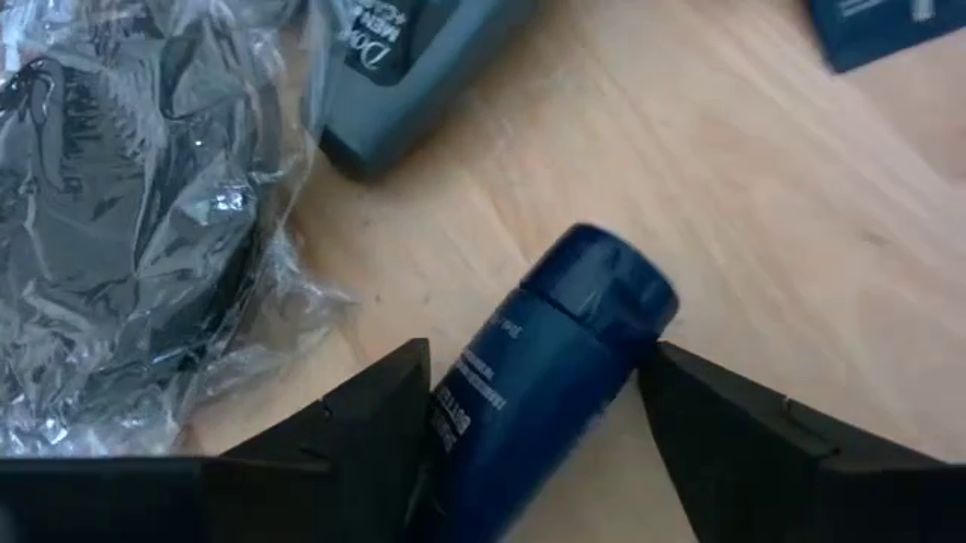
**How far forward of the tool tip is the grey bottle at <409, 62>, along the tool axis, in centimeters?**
2.7 centimeters

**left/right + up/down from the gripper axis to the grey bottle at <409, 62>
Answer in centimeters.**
left: 2.8 centimeters / up: 6.2 centimeters

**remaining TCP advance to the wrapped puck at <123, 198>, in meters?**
0.011 meters

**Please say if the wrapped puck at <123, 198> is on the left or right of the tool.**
left

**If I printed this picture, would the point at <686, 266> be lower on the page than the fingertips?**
no

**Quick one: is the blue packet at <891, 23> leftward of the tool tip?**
no

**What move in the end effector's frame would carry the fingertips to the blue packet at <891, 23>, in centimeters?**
right: 8.4 centimeters / up: 7.1 centimeters / forward: 3.0 centimeters

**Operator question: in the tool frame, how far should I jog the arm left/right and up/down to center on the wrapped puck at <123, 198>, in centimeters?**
left: 9.0 centimeters / up: 3.4 centimeters

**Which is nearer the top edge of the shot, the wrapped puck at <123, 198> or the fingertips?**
the wrapped puck at <123, 198>

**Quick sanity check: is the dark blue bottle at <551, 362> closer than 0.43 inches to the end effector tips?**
no

